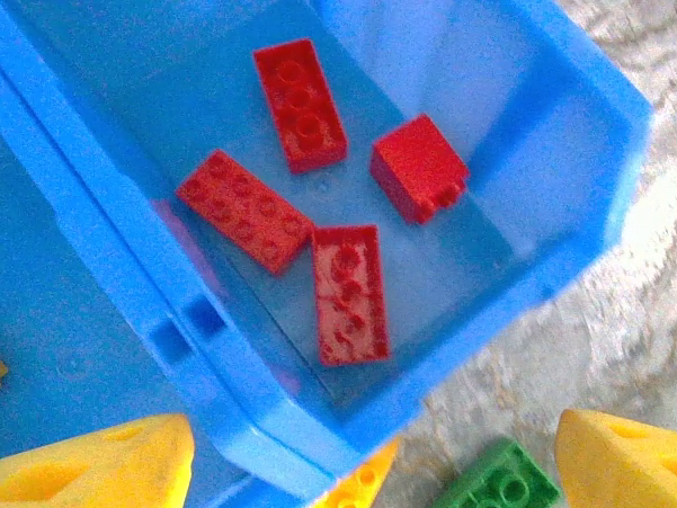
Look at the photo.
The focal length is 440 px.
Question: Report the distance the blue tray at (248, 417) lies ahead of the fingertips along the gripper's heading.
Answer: 1.7 centimeters

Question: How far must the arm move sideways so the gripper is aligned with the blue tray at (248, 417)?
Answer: left 3.2 centimeters

